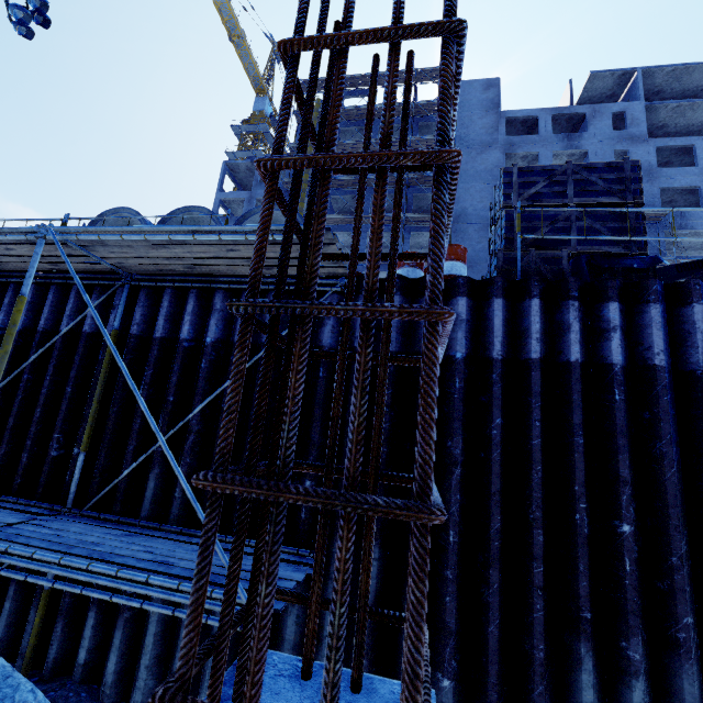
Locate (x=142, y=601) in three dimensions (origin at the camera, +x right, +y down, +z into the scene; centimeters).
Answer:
(-204, 244, 343)

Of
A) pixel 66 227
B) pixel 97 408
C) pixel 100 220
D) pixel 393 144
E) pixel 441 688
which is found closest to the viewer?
pixel 441 688

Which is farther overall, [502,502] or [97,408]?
[97,408]

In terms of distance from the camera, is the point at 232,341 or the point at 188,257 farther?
the point at 232,341

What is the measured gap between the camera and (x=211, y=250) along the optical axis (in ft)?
16.6

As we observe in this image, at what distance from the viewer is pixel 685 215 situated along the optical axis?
28.1 m

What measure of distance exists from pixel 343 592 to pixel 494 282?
524 cm

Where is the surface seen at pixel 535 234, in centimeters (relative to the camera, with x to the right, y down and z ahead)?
(324, -206, 619)

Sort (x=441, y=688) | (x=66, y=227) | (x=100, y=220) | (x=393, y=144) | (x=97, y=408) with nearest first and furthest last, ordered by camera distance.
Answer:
(x=441, y=688) → (x=66, y=227) → (x=97, y=408) → (x=100, y=220) → (x=393, y=144)

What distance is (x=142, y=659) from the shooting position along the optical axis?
190 inches

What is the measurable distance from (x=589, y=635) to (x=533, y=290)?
168 inches

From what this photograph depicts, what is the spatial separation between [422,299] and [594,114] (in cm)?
3913

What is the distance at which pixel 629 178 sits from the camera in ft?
20.0

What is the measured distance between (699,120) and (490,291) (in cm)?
4457

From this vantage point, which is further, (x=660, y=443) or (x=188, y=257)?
(x=188, y=257)

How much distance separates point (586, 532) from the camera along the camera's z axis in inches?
169

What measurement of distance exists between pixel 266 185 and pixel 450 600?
16.8 ft

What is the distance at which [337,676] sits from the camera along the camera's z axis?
644mm

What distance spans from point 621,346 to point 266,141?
6081 cm

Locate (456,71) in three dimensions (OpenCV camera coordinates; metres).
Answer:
(0.31, -0.81, 1.02)

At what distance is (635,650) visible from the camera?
394 centimetres

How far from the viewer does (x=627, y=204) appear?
604 cm

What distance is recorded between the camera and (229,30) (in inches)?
1831
